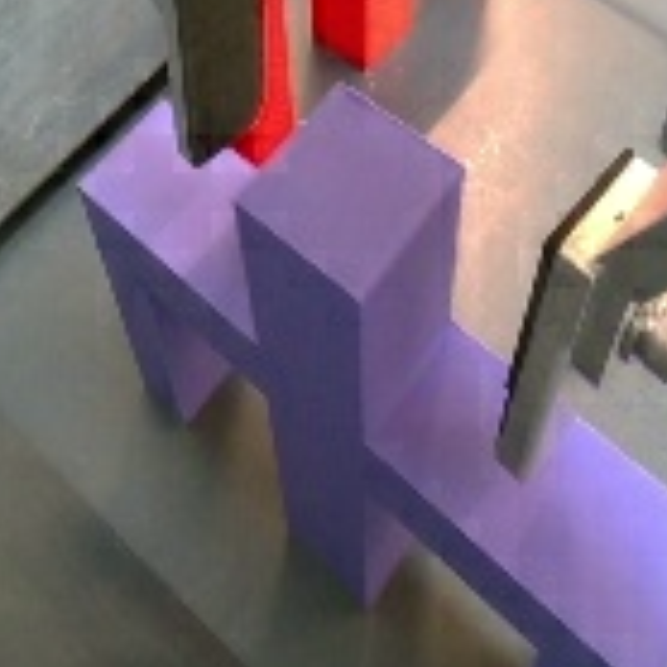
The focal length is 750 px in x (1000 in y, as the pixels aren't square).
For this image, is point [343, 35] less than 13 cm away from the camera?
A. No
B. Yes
A
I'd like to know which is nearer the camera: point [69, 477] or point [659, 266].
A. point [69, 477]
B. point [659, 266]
B
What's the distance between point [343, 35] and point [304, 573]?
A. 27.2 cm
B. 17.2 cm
B
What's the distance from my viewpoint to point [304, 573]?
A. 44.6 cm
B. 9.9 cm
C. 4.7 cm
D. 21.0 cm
D
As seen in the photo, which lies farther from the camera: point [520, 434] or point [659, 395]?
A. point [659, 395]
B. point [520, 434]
A
